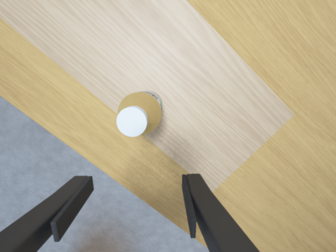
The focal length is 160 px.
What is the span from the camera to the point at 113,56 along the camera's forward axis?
0.305m

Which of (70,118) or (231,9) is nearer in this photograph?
(231,9)

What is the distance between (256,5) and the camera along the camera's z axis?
0.291 metres

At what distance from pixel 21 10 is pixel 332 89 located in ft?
1.970

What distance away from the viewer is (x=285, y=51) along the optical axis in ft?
1.015

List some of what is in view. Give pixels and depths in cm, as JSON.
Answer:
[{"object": "bottle", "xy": [137, 116], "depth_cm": 16.2}]

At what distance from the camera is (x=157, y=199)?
37.7 cm

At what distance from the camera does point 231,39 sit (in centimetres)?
30.3

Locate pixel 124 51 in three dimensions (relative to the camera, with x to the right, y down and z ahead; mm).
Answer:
(-80, -138, 304)

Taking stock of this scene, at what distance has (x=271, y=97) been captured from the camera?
0.327 metres

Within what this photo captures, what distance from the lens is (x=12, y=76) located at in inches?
12.23

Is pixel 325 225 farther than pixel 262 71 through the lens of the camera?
Yes

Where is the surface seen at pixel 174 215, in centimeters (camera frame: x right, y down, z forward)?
(1.6, 21.2, 38.7)

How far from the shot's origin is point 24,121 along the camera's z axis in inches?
42.07

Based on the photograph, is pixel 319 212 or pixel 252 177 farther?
pixel 319 212

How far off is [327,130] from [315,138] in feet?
0.096

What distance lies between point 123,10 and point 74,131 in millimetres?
248

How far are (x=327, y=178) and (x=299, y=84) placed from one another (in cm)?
23.0
